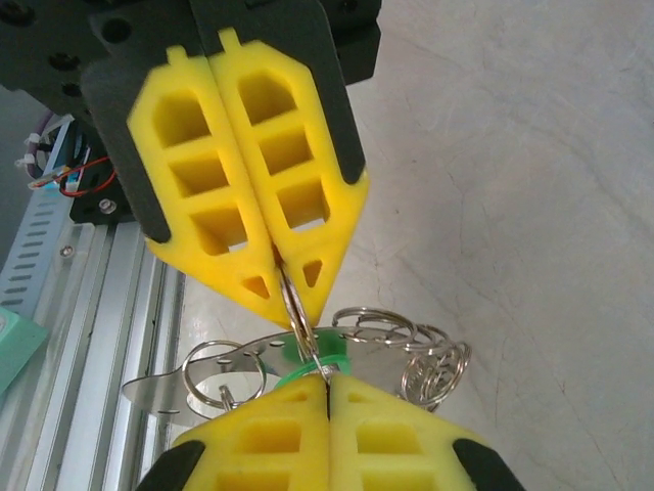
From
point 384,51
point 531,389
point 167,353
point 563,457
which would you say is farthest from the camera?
point 384,51

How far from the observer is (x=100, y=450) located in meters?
0.251

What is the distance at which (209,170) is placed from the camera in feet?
0.289

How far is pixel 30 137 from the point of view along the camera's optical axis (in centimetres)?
40.1

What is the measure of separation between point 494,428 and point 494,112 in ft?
0.967

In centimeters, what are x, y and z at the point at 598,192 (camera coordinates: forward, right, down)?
(33.5, 23.3, -4.5)

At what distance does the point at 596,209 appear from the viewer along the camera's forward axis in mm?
326

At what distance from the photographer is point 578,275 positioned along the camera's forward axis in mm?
296

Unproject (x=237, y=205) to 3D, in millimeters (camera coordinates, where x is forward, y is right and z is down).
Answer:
(87, -18, -9)

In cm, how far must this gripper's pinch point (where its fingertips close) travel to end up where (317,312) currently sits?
2.0

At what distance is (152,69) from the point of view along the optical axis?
0.083 meters

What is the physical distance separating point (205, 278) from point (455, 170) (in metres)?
0.314

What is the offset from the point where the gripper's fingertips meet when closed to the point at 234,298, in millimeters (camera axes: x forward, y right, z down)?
(-1, -22, -23)

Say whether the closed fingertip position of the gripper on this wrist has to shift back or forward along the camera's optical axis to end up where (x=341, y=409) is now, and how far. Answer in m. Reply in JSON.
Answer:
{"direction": "back", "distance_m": 0.019}

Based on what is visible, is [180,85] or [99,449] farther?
[99,449]

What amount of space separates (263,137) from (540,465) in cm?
25.3

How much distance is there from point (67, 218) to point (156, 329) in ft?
0.474

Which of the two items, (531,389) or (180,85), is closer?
(180,85)

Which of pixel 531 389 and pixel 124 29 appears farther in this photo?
pixel 531 389

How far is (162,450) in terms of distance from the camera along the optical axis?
0.825 feet

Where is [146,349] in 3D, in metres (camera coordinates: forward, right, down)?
(0.288, -0.127, 0.074)

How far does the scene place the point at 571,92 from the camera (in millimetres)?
405

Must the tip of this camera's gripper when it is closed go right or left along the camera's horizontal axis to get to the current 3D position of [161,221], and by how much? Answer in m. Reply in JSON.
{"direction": "left", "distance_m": 0.036}

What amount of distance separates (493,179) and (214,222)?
0.316m

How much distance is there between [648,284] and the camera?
28.9 centimetres

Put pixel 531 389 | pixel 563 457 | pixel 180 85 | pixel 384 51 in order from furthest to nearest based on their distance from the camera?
pixel 384 51
pixel 531 389
pixel 563 457
pixel 180 85

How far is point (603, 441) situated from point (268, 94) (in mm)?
277
